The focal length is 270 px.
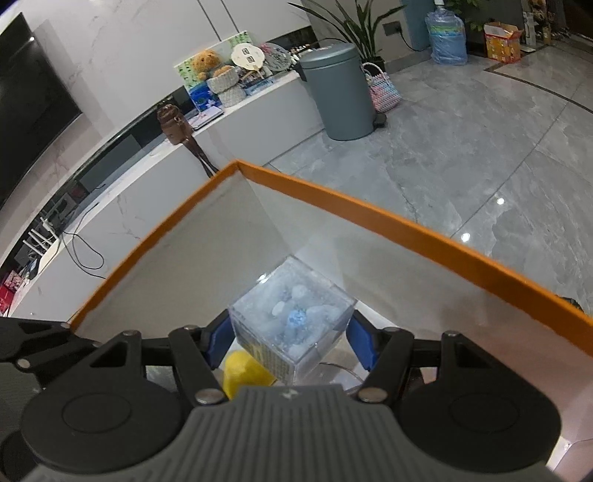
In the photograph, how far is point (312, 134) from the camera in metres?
1.235

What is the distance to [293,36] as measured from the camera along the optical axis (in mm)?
1128

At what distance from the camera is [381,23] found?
1.242 meters

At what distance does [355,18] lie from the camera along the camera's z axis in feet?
3.452

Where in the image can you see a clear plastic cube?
(297, 319)

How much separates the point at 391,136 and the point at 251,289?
1.111m

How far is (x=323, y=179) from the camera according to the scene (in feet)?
3.307

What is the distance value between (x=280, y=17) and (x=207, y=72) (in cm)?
50.2

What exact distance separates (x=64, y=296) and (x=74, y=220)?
386 mm

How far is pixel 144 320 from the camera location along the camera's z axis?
0.593ft

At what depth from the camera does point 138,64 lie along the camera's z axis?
2.927ft

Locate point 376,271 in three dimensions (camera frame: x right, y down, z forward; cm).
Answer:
(4.7, 1.3, 15.0)

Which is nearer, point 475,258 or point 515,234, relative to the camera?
point 475,258

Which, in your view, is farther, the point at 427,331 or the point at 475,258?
the point at 427,331

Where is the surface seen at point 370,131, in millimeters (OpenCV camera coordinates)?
(340, -508, 1094)

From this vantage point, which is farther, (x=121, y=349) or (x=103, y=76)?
(x=103, y=76)

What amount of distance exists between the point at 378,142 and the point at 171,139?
85.0 centimetres

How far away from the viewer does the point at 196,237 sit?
185 mm
